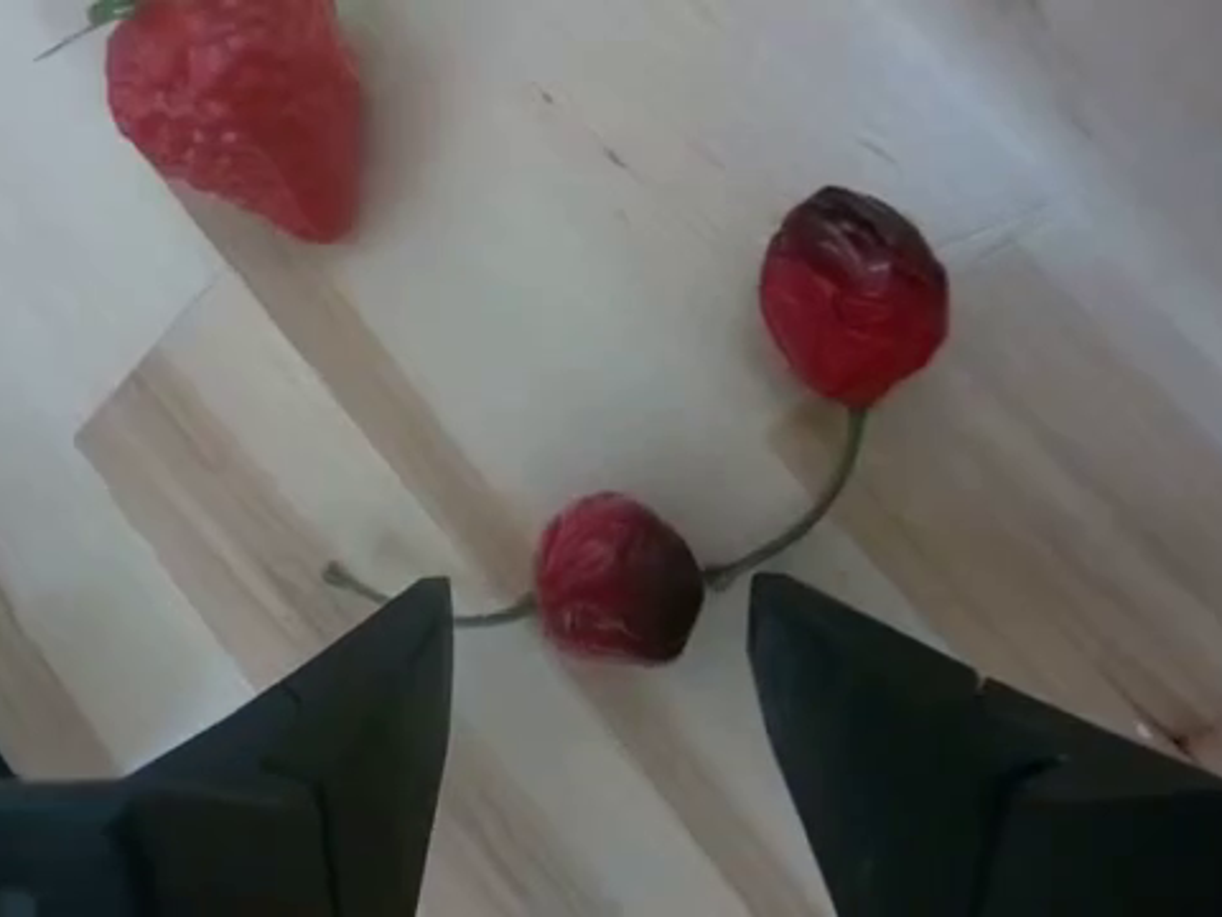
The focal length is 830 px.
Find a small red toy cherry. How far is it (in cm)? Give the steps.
Position in the image: (614, 564)
Edges: (534, 566), (703, 587)
Span in the image = √((703 − 534)² + (587 − 566)²) = 170 px
Physical span ≈ 2.2 cm
Depth = focal length × physical span ÷ span in the image = 830 × 2.2 ÷ 170 = 10.7 cm
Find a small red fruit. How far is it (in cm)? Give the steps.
Position in the image: (235, 92)
Edges: (115, 120), (362, 120)
Span in the image = 362 − 115 = 247 px
Physical span ≈ 3.1 cm
Depth = focal length × physical span ÷ span in the image = 830 × 3.1 ÷ 247 = 10.4 cm
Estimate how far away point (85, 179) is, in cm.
13.4
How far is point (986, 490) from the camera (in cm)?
10.0
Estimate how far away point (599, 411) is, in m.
0.114
